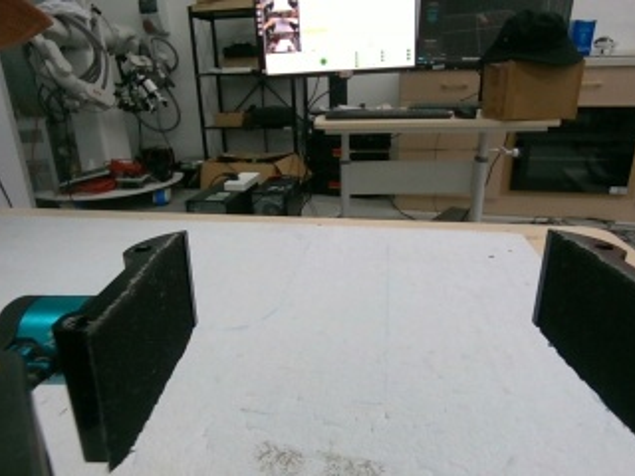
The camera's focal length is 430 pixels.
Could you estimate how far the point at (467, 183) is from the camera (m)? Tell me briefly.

The depth of the point at (467, 183) is 1.96 meters.

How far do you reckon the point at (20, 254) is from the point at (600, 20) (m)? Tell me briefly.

Going straight from the point at (20, 254) to the point at (600, 20) covers 2.99 meters.

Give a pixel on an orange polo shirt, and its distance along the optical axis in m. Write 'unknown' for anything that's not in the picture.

unknown

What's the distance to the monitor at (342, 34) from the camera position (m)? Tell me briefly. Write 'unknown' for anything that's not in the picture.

The distance from the camera to the monitor at (342, 34) is 1.66 meters.

